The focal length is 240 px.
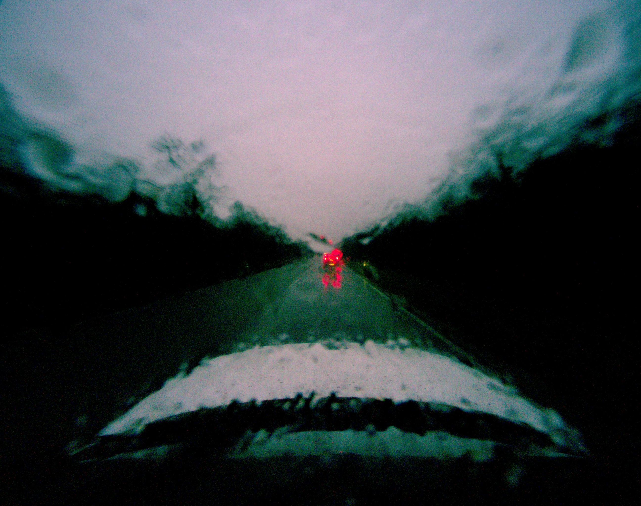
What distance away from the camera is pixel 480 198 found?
40.6 ft

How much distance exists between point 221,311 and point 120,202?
36.7ft

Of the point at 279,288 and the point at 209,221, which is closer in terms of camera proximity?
the point at 279,288

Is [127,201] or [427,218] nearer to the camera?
[127,201]

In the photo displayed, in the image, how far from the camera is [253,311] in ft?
21.7

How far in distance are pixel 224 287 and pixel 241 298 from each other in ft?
9.89

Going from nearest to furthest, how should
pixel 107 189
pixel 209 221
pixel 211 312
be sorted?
pixel 211 312 → pixel 107 189 → pixel 209 221

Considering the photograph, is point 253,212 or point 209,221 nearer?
point 209,221

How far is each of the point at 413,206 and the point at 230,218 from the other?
70.5 feet

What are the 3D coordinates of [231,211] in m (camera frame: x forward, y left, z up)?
(35.01, 13.63, 5.85)

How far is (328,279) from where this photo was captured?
22.9 m

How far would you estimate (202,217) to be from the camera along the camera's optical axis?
837 inches

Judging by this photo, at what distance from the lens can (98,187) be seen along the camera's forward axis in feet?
38.4

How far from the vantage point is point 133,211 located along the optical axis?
13.9m

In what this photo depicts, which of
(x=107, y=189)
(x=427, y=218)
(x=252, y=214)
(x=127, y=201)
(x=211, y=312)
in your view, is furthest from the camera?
(x=252, y=214)

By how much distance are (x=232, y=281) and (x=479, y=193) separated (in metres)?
14.1

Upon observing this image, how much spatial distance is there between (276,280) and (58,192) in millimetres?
9681

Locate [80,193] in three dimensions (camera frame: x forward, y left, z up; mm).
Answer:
(11334, 11562, 2712)

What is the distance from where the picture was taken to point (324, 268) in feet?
75.4

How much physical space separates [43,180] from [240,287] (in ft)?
27.1

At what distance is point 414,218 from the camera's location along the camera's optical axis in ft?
63.7

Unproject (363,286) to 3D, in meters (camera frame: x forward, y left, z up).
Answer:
(18.72, -3.03, -2.68)

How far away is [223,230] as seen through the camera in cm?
2696
